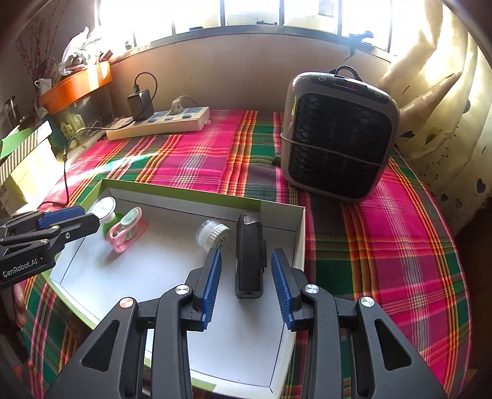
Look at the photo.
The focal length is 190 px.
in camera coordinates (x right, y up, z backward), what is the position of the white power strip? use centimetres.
(-16.9, 16.9, -32.7)
